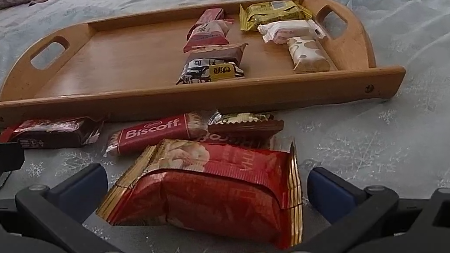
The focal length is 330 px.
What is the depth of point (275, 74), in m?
0.273
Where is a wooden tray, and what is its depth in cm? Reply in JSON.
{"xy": [119, 68], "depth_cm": 32.9}
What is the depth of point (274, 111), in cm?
22.8
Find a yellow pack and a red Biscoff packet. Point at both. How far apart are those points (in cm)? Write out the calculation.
Yellow pack: at (261, 13), depth ≈ 38.7 cm
Red Biscoff packet: at (181, 127), depth ≈ 20.4 cm
Difference across the image ≈ 14.3 cm
Depth difference = 38.7 - 20.4 = 18.3 cm
Distance = √(difference across the image² + depth difference²) = √(14.3² + 18.3²) = 23.2 cm
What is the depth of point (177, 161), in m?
0.132
